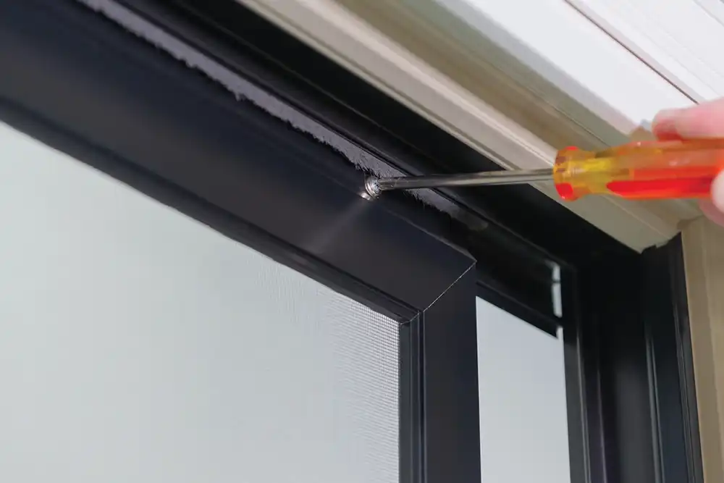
Before I go further, how long is the screwdriver shaft at pixel (457,179)?
(A) 2.0 inches
(B) 3.9 inches
Answer: (B)
For my lab report, what is the width of the screwdriver shaft at pixel (457,179)?
Answer: 0.2 inches
